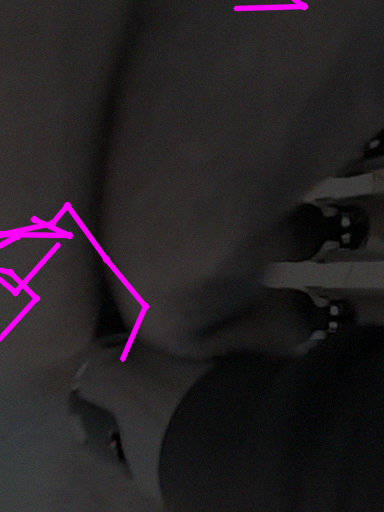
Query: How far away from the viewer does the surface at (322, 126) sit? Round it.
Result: approx. 10 centimetres
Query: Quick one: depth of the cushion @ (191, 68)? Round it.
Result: approx. 9 centimetres
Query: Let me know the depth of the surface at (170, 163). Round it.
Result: approx. 9 centimetres
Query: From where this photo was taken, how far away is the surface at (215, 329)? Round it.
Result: approx. 8 centimetres
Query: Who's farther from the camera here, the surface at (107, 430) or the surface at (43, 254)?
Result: the surface at (43, 254)
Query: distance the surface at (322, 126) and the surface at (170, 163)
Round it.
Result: approx. 3 centimetres
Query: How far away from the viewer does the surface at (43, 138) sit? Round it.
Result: approx. 11 centimetres
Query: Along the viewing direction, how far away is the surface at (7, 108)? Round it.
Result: approx. 12 centimetres
